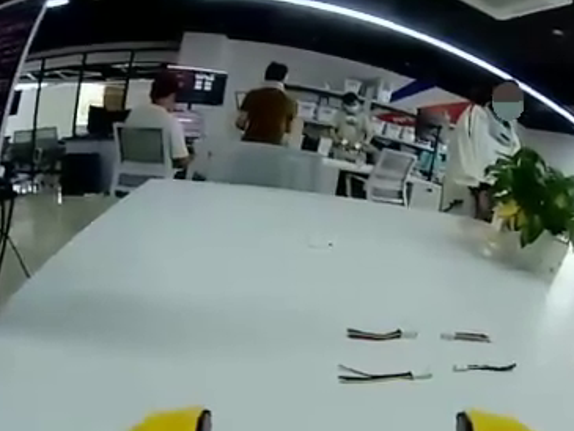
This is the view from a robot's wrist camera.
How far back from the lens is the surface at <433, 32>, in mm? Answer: roughly 3770 mm
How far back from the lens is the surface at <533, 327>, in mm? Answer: roughly 397 mm
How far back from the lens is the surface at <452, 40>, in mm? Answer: roughly 3810 mm
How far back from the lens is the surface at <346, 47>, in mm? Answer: roughly 5450 mm
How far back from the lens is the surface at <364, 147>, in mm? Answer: roughly 4872 mm
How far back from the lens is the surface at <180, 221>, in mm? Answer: roughly 699 mm
